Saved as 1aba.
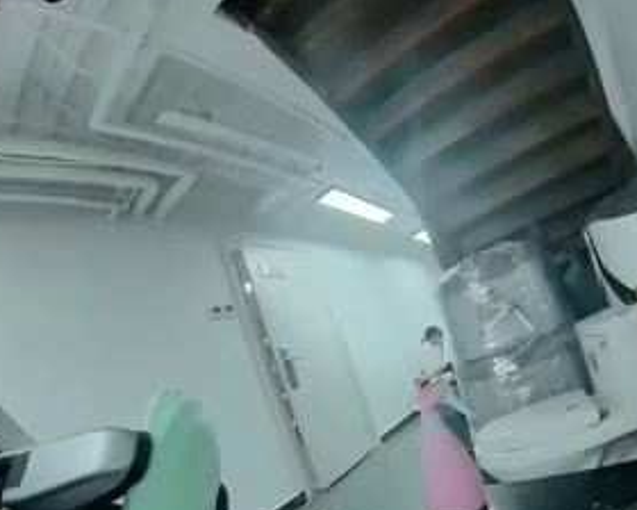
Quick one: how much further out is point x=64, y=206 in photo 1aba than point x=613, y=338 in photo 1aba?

1.17 m

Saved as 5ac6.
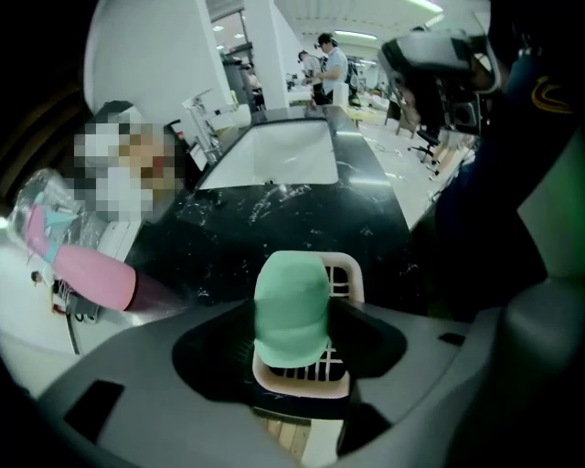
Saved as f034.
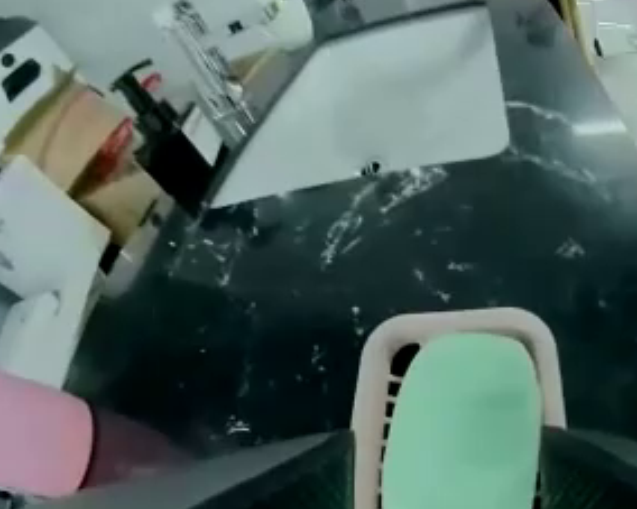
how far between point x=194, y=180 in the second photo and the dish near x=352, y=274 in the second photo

0.37 m

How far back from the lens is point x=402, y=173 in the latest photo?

0.24 m

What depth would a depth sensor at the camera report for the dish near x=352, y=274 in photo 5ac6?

0.12 m

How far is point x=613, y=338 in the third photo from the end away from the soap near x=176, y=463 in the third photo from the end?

1.09 m

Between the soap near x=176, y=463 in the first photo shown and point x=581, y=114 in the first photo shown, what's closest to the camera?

the soap near x=176, y=463 in the first photo shown

